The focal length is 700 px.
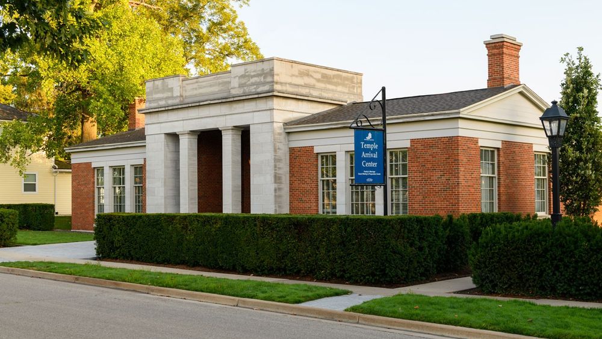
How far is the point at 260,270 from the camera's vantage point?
1706 cm

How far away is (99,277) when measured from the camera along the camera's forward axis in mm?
16172

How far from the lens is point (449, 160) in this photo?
20734 mm

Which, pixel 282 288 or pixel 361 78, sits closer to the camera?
pixel 282 288

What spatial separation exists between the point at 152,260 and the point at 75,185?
17208mm

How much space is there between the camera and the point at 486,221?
18.0 metres

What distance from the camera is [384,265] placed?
14828 mm

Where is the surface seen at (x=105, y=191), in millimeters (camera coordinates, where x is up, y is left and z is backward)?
(-1044, 9442, -33500)

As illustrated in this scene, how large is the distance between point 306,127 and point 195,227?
7.18 m

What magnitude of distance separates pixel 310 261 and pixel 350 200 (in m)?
7.89

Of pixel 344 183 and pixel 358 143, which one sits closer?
pixel 358 143

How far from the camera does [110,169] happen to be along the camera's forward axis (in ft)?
110

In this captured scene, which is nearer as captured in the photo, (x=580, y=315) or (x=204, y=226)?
(x=580, y=315)

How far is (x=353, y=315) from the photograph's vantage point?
1118 cm

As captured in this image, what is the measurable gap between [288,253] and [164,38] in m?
31.9

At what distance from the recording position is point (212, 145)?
98.5ft

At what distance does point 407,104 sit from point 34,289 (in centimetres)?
1377

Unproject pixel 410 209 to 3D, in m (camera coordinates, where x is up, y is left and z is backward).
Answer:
(-1.26, -3.41, -21.72)

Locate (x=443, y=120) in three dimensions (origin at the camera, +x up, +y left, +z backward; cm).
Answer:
(146, -427, -2086)

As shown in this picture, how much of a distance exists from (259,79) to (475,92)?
25.7 ft

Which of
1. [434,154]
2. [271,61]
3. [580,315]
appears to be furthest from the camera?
[271,61]

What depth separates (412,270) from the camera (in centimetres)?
1499

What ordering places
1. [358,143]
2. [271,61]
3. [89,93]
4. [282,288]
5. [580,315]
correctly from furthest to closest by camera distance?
[89,93], [271,61], [358,143], [282,288], [580,315]
